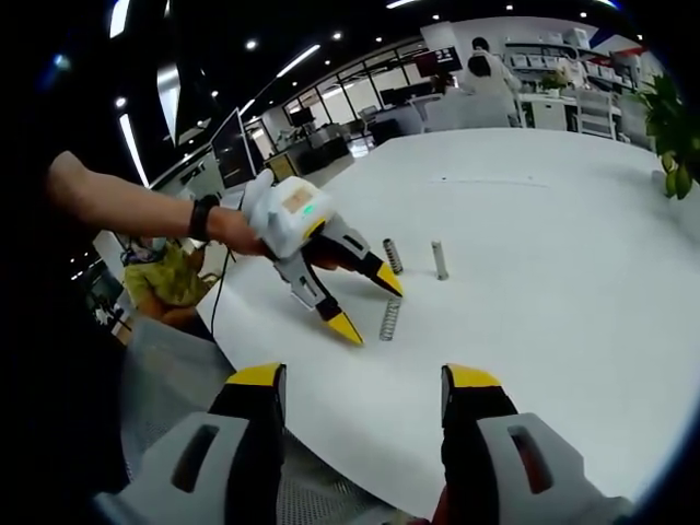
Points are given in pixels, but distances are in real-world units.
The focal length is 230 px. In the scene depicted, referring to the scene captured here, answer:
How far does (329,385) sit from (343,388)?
19 mm

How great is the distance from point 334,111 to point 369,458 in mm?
6479

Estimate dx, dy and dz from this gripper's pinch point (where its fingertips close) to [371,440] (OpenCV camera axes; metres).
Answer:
(0.007, 0.106, 0.053)

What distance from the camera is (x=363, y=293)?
337 millimetres

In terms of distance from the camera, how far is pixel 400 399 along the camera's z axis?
0.663 feet

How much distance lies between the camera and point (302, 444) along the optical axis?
201mm

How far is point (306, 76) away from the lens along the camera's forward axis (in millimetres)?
4258

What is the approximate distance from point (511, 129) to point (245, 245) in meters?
1.07

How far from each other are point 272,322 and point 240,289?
196mm

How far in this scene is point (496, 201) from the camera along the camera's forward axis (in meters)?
0.38

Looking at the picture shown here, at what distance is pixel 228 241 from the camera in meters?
0.25

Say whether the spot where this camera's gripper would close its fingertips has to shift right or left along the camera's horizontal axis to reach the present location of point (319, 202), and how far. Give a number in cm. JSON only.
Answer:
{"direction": "left", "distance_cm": 3.9}

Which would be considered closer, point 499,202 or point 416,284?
point 416,284

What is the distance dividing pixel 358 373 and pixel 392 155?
0.84 m

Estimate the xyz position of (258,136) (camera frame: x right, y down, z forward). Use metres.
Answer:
(-2.655, -3.434, 4.976)

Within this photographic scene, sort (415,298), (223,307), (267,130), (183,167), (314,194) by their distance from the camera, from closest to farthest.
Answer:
(314,194) → (415,298) → (223,307) → (183,167) → (267,130)

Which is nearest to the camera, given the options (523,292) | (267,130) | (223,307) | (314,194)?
(314,194)

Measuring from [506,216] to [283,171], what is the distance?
5.16 m

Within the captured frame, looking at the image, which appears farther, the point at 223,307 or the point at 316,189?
the point at 223,307

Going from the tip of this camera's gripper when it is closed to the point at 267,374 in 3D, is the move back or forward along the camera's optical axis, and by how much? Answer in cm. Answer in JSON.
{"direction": "back", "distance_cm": 3.7}

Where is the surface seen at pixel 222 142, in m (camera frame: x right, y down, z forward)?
(-0.457, -0.414, 0.592)

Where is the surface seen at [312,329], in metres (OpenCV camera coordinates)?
(-0.068, 0.090, 0.320)

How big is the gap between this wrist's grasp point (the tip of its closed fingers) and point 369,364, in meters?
0.13

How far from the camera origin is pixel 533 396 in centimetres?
14.4

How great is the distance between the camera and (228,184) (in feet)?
2.37

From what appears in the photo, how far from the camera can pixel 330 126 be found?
4.72 metres
